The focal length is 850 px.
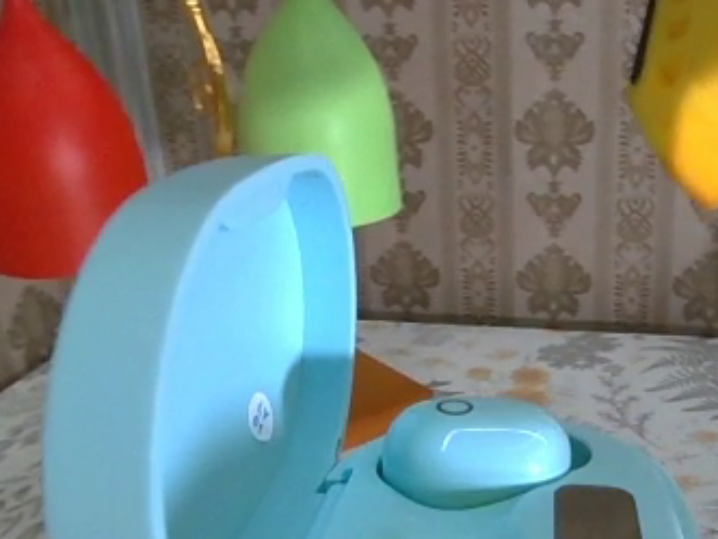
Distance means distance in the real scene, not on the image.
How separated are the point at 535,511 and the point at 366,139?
0.350 meters

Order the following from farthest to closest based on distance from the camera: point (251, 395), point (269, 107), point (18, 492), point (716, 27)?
point (18, 492), point (269, 107), point (716, 27), point (251, 395)

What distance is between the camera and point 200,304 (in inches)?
2.98

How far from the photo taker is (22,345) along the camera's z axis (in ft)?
2.416

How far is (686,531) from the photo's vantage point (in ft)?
0.253

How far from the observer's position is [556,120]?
2.324 ft

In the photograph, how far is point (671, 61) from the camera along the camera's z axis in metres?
0.179

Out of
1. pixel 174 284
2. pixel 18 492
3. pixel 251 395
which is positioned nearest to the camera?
pixel 174 284

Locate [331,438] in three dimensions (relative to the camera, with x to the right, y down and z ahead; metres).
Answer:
(-0.003, 0.020, 0.099)

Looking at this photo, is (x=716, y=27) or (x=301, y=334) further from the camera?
(x=716, y=27)

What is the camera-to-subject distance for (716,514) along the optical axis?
0.443m

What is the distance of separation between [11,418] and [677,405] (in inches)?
18.82

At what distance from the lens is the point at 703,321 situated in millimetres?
721

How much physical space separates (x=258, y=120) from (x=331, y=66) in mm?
44

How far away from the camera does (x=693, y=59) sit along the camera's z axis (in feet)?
0.565

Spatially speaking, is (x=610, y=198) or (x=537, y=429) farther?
(x=610, y=198)

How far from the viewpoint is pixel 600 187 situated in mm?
713

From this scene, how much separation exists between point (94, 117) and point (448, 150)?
397mm

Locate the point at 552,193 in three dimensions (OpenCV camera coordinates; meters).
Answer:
(0.171, -0.066, 0.730)

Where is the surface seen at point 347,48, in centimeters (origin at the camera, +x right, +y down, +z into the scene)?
(-0.4, -10.5, 41.7)

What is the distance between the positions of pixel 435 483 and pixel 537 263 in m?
0.687

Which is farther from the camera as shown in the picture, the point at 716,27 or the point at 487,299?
the point at 487,299

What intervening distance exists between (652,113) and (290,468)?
0.124 m
